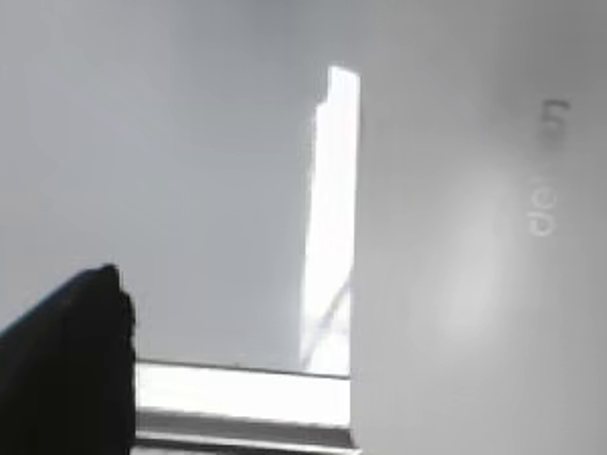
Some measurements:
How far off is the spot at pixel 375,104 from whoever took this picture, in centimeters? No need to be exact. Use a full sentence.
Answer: Measured from the camera, the spot at pixel 375,104 is 17 centimetres away.
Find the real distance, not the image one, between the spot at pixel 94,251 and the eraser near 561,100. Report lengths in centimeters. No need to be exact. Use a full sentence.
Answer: The segment joining the spot at pixel 94,251 and the eraser near 561,100 has a length of 10 centimetres.
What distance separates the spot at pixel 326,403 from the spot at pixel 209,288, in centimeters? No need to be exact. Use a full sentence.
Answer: The spot at pixel 326,403 and the spot at pixel 209,288 sit about 4 centimetres from each other.
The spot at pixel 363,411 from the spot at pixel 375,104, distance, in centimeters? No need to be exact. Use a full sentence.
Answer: The vector from the spot at pixel 363,411 to the spot at pixel 375,104 has a length of 6 centimetres.
